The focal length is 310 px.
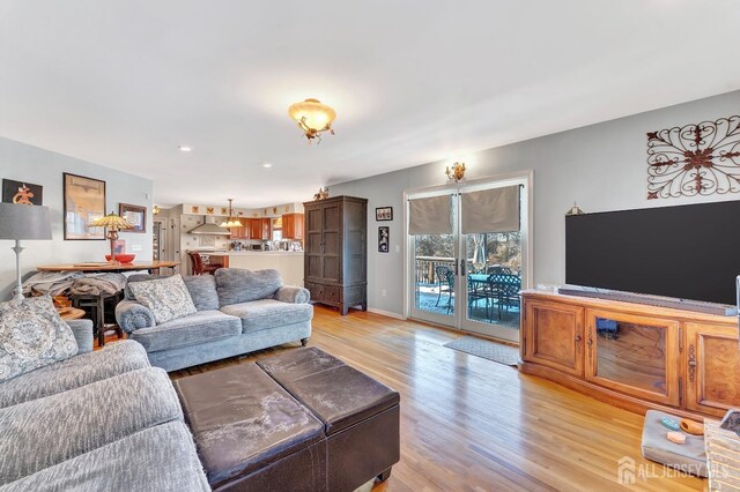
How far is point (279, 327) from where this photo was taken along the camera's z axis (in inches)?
142

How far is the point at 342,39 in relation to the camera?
1857 mm

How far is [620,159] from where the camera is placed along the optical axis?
303 centimetres

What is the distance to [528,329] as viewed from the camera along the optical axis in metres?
3.01

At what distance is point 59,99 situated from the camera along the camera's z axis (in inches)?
103

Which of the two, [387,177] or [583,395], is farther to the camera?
[387,177]

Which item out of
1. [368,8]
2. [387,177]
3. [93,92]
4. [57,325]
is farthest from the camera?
[387,177]

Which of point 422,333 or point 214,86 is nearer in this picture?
point 214,86

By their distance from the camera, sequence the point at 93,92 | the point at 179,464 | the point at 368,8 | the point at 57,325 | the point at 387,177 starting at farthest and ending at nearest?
the point at 387,177 > the point at 93,92 > the point at 57,325 > the point at 368,8 > the point at 179,464

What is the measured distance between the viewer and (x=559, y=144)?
3434 millimetres

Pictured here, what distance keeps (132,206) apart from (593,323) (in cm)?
690

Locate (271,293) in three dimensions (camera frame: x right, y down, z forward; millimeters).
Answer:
(-1349, 655, 4207)

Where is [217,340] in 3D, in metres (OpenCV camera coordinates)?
(-1.54, 0.96, 3.13)

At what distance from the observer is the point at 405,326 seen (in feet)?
15.5

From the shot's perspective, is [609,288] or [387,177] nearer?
[609,288]

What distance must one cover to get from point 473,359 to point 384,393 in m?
2.04

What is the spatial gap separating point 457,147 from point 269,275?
9.92 ft

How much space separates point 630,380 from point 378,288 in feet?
12.2

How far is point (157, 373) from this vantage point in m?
1.65

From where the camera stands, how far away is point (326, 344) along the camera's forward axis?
152 inches

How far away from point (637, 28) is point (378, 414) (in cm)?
258

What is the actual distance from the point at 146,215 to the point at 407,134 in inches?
207

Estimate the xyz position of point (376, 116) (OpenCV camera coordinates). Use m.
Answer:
(0.06, -1.26, 2.98)
